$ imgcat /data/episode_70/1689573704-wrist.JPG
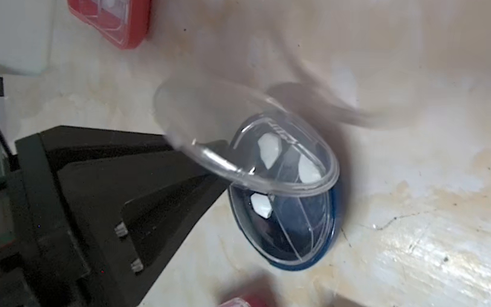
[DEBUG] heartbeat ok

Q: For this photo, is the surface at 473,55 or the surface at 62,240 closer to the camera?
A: The surface at 473,55 is in front.
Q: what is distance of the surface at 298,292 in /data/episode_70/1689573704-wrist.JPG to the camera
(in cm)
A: Estimated at 23.7 centimeters.
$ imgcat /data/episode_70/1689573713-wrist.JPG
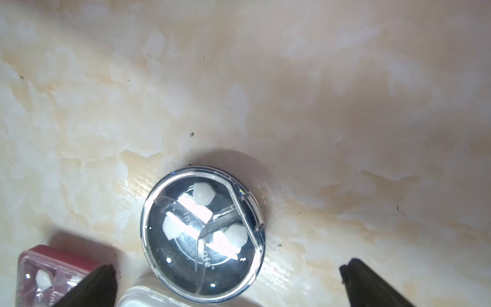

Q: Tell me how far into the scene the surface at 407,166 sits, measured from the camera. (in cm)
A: The depth is 13.7 centimeters.
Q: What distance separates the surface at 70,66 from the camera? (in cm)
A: That's 16.0 centimeters.
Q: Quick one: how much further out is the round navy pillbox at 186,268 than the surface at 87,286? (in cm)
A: Around 6.9 centimeters deeper.
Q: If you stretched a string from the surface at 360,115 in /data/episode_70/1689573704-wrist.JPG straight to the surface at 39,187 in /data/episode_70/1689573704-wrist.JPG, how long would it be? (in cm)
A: About 13.1 centimeters apart.
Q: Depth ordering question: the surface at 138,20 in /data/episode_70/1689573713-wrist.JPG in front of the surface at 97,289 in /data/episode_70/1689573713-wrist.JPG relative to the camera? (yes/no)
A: no
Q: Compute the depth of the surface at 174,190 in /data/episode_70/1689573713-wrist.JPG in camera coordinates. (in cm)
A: 14.8 centimeters.
